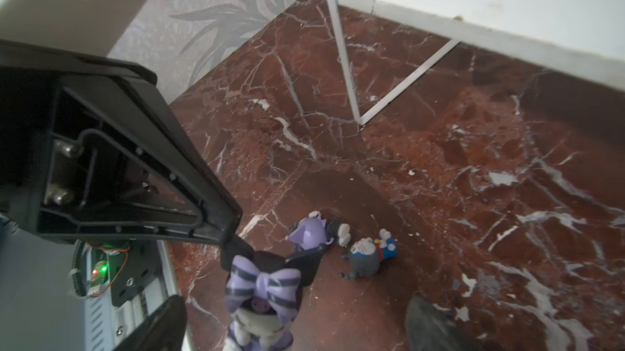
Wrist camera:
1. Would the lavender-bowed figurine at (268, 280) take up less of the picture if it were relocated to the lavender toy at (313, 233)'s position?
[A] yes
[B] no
[A] yes
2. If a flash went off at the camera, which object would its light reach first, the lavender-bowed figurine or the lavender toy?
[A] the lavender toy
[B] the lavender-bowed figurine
[B] the lavender-bowed figurine
